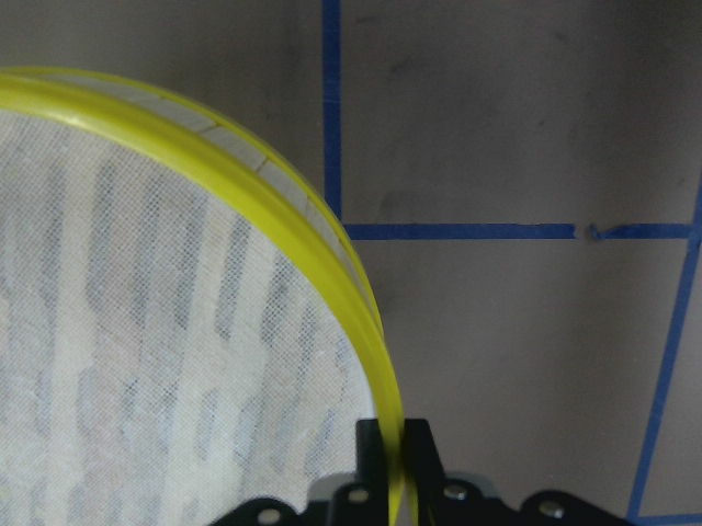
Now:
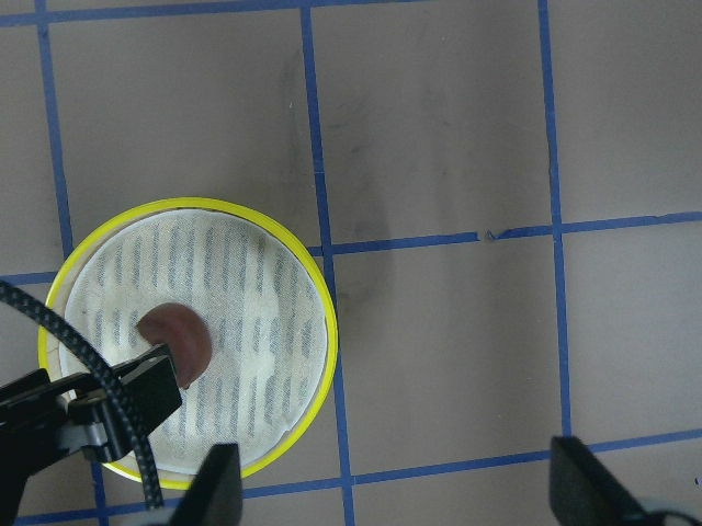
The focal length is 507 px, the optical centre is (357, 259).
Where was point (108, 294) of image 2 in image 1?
out of view
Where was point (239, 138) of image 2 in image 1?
[196, 25]
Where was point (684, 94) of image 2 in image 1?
out of view
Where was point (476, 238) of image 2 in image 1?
[572, 234]
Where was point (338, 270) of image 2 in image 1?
hidden
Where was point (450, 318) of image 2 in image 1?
[508, 347]
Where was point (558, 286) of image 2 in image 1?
[676, 315]
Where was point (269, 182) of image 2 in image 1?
[245, 110]
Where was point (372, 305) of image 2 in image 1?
[394, 319]
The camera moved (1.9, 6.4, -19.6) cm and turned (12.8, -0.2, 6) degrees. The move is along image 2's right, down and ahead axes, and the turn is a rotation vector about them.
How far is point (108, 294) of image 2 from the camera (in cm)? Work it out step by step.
Match in image 1: out of view, so can't triangulate
Depth: about 40.5 cm
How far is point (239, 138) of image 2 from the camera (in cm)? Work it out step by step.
Match in image 1: (196, 25)
Lens distortion: small
Corrected for the turn = (196, 25) rotated by (-12.8, 0.2, -6) degrees = (193, 168)
Parallax in x = 193 - 239 = -46 px
Pixels from centre = 193 - 357 = -164 px
Depth = (focal length * move right - pixels from centre * move ahead) / parallax = (507 * 1.9 - (-164) * (-19.6)) / (-46) = (963.3 - 3214.4) / (-46) = -2251.1 / (-46) = 48.9 cm
